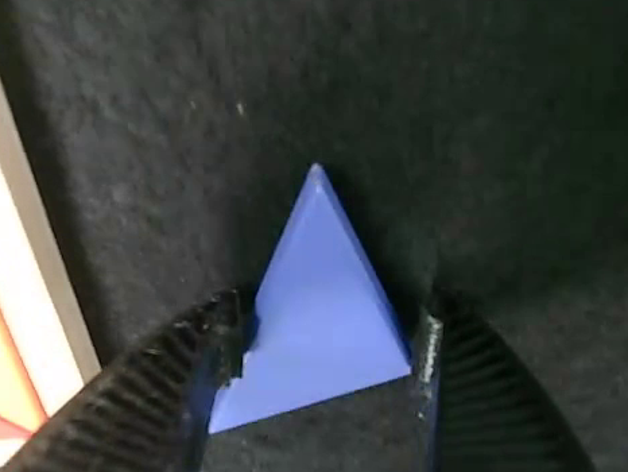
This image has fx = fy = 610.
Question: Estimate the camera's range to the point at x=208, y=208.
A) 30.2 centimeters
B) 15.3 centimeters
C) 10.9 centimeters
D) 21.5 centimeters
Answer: C

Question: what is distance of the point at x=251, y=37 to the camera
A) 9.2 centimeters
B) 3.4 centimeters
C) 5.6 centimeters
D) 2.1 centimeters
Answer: A

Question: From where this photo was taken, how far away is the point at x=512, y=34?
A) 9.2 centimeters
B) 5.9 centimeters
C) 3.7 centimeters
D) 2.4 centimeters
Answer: A

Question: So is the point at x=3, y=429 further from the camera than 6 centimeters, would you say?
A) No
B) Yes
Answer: B

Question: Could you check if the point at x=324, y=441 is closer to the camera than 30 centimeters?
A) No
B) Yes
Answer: B

